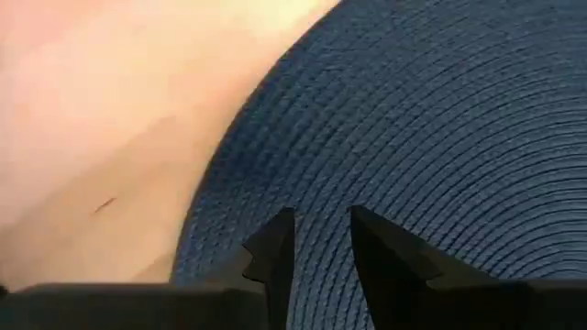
Query: From where this photo was taken, how far away is point (520,164)?
A: 3.1 cm
B: 13.6 cm
C: 1.5 cm
D: 6.5 cm
Result: B
Query: How far is point (41,218) located from point (344,189)?
A: 12.3 cm
B: 27.0 cm
Result: A
Query: Point (100,157) to point (345,40), how far?
A: 2.4 cm
B: 1.1 cm
C: 5.1 cm
D: 10.7 cm
Result: D
